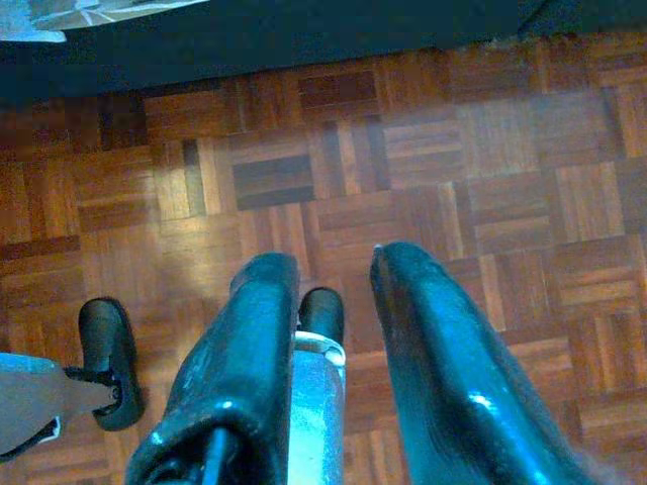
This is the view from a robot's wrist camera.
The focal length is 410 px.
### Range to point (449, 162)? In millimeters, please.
698

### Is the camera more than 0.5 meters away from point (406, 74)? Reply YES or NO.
YES

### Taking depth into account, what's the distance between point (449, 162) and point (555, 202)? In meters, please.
0.20

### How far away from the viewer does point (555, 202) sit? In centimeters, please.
70

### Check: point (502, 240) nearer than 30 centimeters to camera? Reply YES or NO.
NO

